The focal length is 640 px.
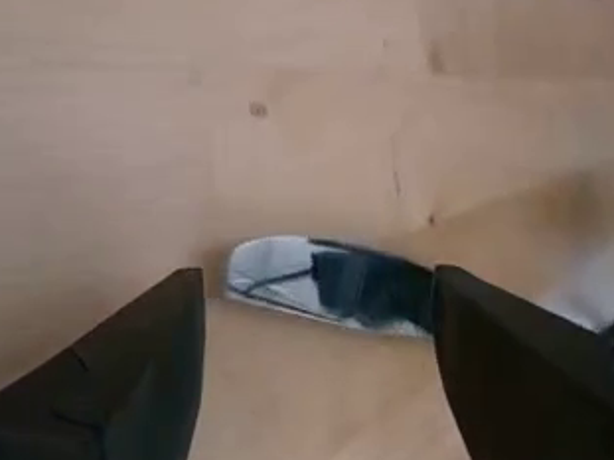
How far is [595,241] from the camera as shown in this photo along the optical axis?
31.6 centimetres

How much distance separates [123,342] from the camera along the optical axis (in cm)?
7.4

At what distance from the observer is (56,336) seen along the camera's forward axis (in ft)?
0.355

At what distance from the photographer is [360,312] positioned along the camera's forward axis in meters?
0.158

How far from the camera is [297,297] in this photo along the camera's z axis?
0.464 ft

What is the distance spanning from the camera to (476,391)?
0.302 feet

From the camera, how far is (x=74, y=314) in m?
0.111

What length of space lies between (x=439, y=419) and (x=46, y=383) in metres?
0.158

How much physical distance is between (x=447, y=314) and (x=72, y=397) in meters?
0.059

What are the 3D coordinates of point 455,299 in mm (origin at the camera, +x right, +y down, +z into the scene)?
(22, 10, 97)

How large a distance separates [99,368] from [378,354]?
0.390 feet

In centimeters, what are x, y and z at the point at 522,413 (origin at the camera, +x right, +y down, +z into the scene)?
(2.6, 2.2, 8.1)

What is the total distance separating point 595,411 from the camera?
67 mm

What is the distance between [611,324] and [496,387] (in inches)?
10.04

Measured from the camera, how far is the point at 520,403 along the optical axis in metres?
0.081

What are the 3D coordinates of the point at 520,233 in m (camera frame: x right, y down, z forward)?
(0.081, 0.001, 0.254)

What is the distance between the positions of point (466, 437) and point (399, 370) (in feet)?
0.293

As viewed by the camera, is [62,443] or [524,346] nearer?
[62,443]

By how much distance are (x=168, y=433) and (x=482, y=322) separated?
0.045 m
